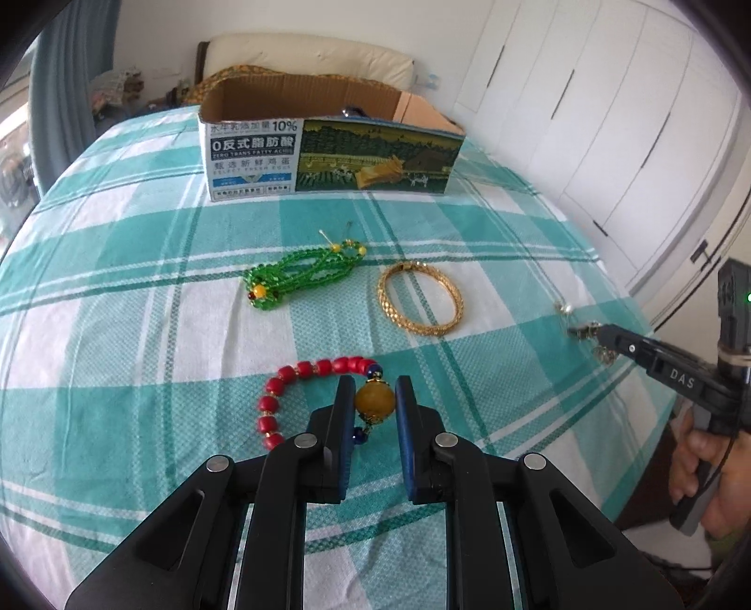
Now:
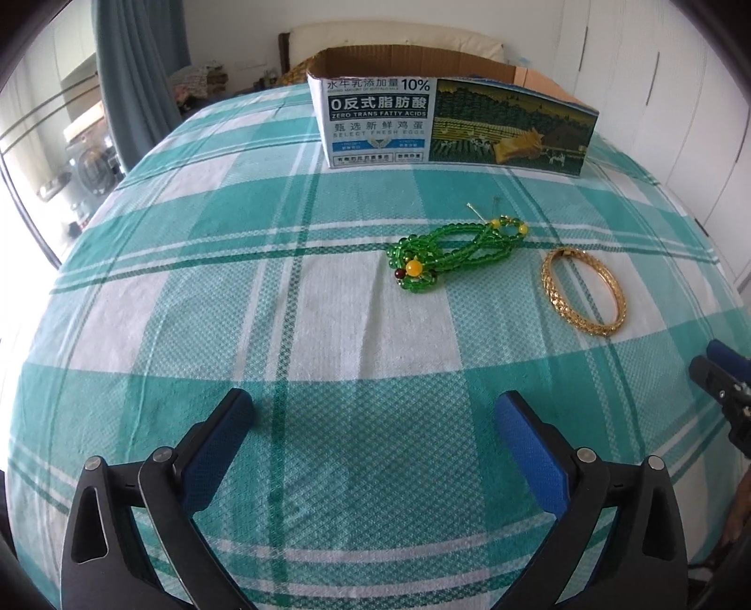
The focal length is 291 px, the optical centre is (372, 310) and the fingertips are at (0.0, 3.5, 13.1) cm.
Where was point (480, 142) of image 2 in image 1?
[342, 172]
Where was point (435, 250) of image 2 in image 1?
[279, 275]
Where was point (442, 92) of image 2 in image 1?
[308, 131]
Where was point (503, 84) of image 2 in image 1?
[367, 119]
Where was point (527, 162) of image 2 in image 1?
[389, 186]
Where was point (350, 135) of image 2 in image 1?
[228, 172]
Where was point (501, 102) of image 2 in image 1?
[363, 135]
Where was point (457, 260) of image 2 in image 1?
[296, 282]
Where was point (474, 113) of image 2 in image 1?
[337, 147]
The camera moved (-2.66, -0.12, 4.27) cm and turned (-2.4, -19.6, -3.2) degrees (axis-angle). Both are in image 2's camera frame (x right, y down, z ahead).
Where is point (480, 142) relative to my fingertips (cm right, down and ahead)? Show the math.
Same point in image 1: (342, 172)
Lens distortion: too large to triangulate
Depth by eye ~ 21.0 cm
Right of the camera ~ 9.4 cm
Down from the camera ~ -14.7 cm
Offset = (right, down, depth) - fingertips = (9.4, -14.7, 21.0) - (0.0, 3.5, 13.1) = (9.4, -18.2, 7.9) cm
Between the fingers? no
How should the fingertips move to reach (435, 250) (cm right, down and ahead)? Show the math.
Same point in image 1: (279, 275)
Lens distortion: too large to triangulate
Depth by eye ~ 14.2 cm
Right of the camera ~ 3.1 cm
Down from the camera ~ -3.1 cm
Offset = (right, down, depth) - fingertips = (3.1, -3.1, 14.2) - (0.0, 3.5, 13.1) = (3.1, -6.6, 1.1) cm
Between the fingers? no
